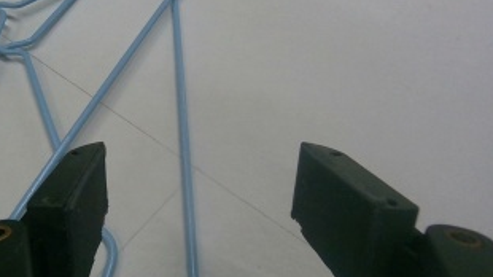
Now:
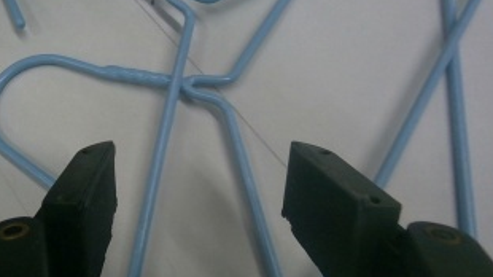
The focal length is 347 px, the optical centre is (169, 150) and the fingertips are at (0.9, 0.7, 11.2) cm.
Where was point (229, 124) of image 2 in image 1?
[29, 65]
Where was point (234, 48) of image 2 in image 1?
[36, 28]
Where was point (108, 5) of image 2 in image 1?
out of view
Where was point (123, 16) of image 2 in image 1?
out of view
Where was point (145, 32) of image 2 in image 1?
out of view
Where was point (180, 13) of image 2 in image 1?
out of view
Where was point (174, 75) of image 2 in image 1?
out of view
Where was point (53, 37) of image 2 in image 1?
out of view
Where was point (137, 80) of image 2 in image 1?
out of view
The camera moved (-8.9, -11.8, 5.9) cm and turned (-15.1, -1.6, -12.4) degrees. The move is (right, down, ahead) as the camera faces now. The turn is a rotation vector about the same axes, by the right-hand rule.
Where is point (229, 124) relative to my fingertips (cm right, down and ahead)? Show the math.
Same point in image 1: (29, 65)
Lens distortion: small
With the camera's turn undone = (29, 65) rotated by (15.1, 1.6, 12.4) degrees = (58, -71)
Shift in y = -71 - 124 = -195 px
Pixels from centre = -71 - 150 = -221 px
Depth = (focal length * move down - pixels from centre * move ahead) / shift = (347 * (-11.8) - (-221) * 5.9) / (-195) = (-4094.6 - (-1303.9)) / (-195) = -2790.7 / (-195) = 14.3 cm
Right of the camera = (x - centre x) * depth / focal length = (229 - 169) * 14.3 / 347 = 2.5 cm
Down from the camera = (y - centre y) * depth / focal length = (124 - 150) * 14.3 / 347 = -1.1 cm
Offset = (right, down, depth) - fingertips = (2.5, -1.1, 14.3) - (0.9, 0.7, 11.2) = (1.6, -1.8, 3.1) cm
Would the fingertips close on that exact spot? no
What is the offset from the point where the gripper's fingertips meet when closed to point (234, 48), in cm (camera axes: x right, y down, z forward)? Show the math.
Same point in image 1: (36, 28)
Lens distortion: small
With the camera's turn undone = (36, 28) rotated by (15.1, 1.6, 12.4) degrees = (71, -116)
Shift in y = -116 - 48 = -164 px
Pixels from centre = -116 - 150 = -266 px
Depth = (focal length * move down - pixels from centre * move ahead) / shift = (347 * (-11.8) - (-266) * 5.9) / (-164) = (-4094.6 - (-1569.4)) / (-164) = -2525.2 / (-164) = 15.4 cm
Right of the camera = (x - centre x) * depth / focal length = (234 - 169) * 15.4 / 347 = 2.9 cm
Down from the camera = (y - centre y) * depth / focal length = (48 - 150) * 15.4 / 347 = -4.5 cm
Offset = (right, down, depth) - fingertips = (2.9, -4.5, 15.4) - (0.9, 0.7, 11.2) = (2.0, -5.2, 4.2) cm
Would the fingertips close on that exact spot? no
